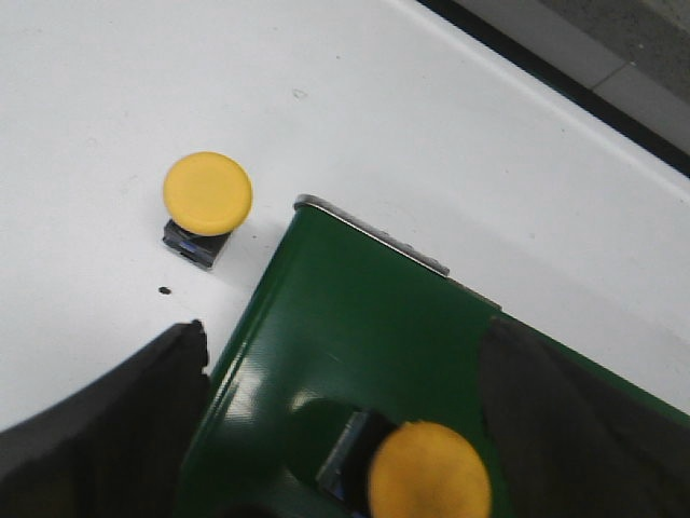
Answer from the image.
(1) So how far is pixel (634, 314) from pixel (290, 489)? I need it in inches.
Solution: ~10.7 in
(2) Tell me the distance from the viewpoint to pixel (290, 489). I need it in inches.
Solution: ~8.5 in
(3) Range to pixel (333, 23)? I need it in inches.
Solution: ~14.2 in
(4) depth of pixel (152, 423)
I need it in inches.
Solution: ~3.6 in
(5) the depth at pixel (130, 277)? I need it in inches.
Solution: ~11.2 in
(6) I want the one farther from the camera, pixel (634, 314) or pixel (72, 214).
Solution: pixel (634, 314)
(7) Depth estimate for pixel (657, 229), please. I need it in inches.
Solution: ~15.5 in
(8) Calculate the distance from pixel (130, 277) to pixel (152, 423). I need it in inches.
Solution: ~8.3 in
